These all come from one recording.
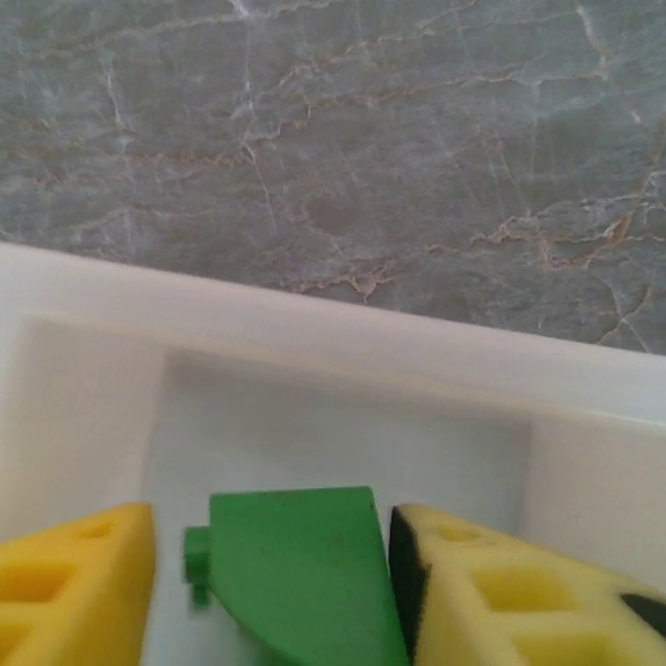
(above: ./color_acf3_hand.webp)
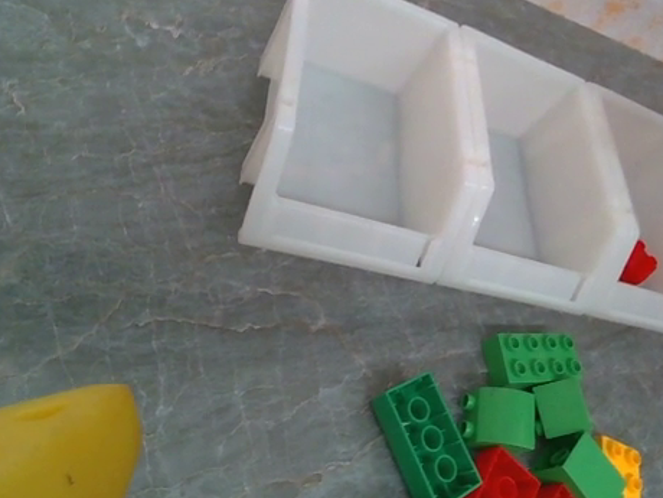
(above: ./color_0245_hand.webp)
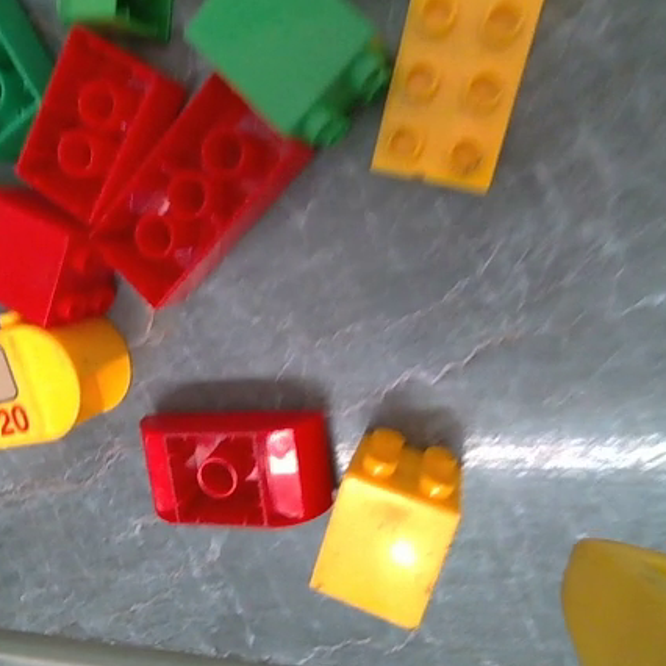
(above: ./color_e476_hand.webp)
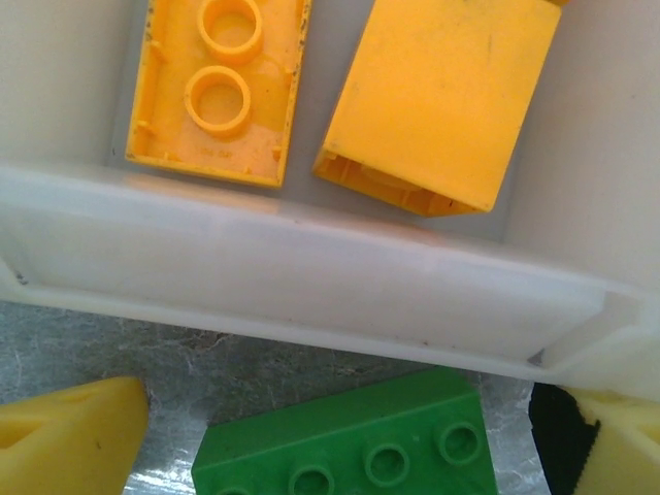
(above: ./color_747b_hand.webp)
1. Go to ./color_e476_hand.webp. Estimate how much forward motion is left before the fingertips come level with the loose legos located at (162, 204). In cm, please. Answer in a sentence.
Counting only the direction the gripper points, the loose legos located at (162, 204) is ahead of the jaw tips by 11.2 cm.
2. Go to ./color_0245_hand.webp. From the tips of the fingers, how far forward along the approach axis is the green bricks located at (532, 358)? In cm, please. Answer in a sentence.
The fingertips would come level with the green bricks located at (532, 358) after a forward move of 21.5 cm.
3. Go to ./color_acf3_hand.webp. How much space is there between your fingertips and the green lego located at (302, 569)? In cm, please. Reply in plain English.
Distance from the fingertips to the green lego located at (302, 569): 0.8 cm.
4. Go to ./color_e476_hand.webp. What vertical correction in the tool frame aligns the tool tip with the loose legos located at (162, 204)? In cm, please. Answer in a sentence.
In the wrist view, the vertical jog that puts the tool tip in line with the loose legos located at (162, 204) is 2.9 cm up.
